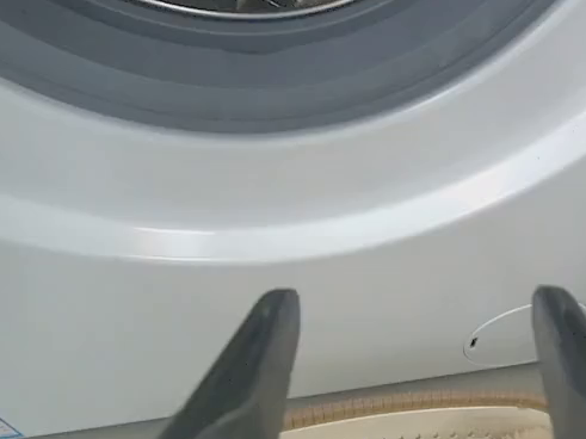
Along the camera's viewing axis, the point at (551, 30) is 27.2 cm out.
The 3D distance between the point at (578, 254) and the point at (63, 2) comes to 33.2 cm.
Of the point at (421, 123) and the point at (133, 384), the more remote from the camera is the point at (133, 384).
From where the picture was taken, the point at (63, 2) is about 31.7 cm away.
